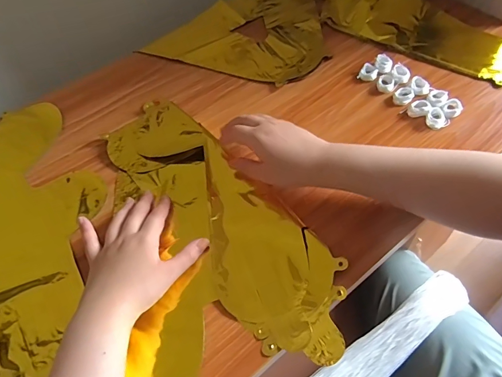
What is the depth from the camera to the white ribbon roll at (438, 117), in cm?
51.7
